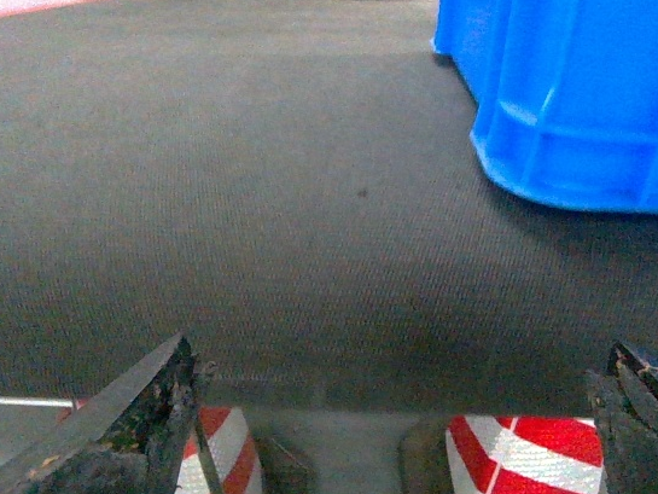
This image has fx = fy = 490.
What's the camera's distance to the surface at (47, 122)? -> 29.4 cm
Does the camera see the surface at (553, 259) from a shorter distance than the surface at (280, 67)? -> Yes
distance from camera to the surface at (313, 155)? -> 24.3 cm
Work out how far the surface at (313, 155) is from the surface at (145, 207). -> 8.2 cm
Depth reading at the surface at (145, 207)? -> 20.9 cm
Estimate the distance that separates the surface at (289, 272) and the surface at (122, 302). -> 6.1 cm
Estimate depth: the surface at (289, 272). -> 18.0 cm
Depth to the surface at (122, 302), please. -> 18.2 cm
